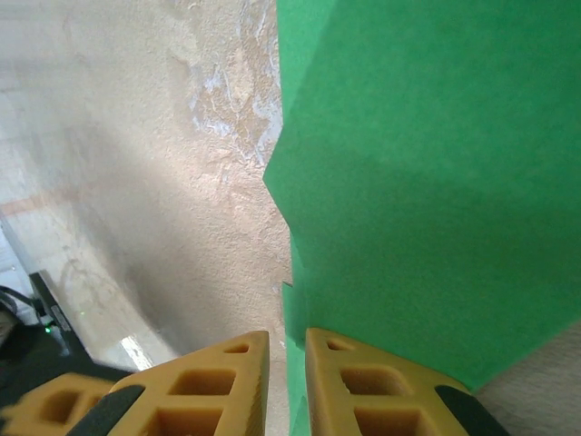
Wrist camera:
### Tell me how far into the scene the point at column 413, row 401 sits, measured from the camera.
Approximately 5.9 cm

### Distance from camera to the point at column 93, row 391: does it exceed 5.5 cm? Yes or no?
Yes

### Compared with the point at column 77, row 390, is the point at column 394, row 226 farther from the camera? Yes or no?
No

